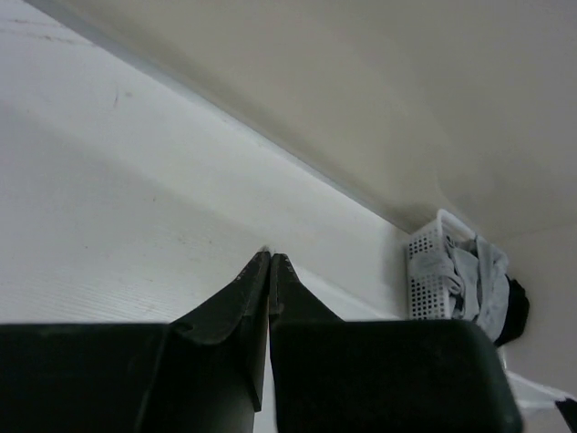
Depth to point (43,181), please. Answer in centimetres. Number only.
Answer:
36.5
Kindly provide the distance between point (43,181) and point (190,190). Answer in centimetres. Number only.
Answer:
17.0
How far does point (240,329) lie from the point of view of this shot in centimetres? Number only.
Answer:
7.1
Point (456,24) is how far from the camera in centimetres? Number only.
Answer:
40.8
Give me the range from the camera to point (122,192). Answer in centimetres. Number only.
Answer:
41.8
Which of these two is further from the camera: point (349,197), point (542,83)?
Answer:
point (349,197)
Estimate the camera's range to point (190,190). Answer in centimetres. Number only.
Answer:
48.2
